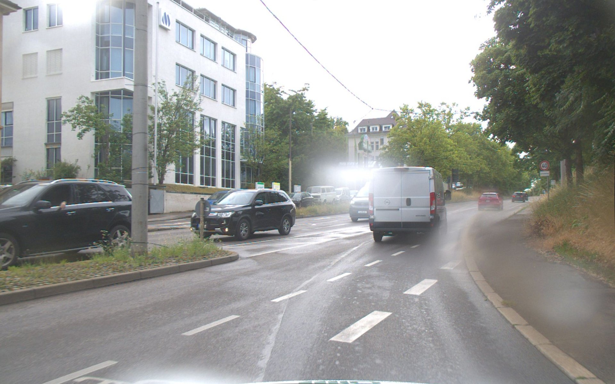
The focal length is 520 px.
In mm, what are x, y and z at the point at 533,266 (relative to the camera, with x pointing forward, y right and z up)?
(10135, 4320, -1451)

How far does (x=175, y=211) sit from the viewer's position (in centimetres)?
3566

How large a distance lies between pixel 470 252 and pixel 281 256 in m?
4.68

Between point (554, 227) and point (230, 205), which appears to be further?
point (230, 205)

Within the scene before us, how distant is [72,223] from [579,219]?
11548mm

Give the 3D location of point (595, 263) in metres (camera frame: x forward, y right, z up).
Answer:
(9.97, 5.45, -1.37)

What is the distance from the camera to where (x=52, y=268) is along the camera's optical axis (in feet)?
30.1

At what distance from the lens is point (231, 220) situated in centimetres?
1613

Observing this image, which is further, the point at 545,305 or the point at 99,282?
the point at 99,282

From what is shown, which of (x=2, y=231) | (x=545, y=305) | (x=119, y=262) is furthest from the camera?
(x=2, y=231)

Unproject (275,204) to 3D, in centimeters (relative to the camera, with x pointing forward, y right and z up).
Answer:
(1846, -132, -53)

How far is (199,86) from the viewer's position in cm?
4509

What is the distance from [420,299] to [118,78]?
111 ft

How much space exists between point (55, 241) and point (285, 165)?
41705 millimetres

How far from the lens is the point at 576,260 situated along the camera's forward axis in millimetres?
10300

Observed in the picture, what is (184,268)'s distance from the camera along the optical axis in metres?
10.1

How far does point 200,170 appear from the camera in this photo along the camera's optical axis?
147 ft

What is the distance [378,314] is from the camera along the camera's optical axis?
6.66 m

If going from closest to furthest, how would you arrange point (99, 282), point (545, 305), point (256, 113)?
point (545, 305) → point (99, 282) → point (256, 113)

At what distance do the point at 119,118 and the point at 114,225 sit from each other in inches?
1105

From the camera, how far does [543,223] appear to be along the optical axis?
1444cm

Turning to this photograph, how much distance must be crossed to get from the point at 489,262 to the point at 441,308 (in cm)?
433
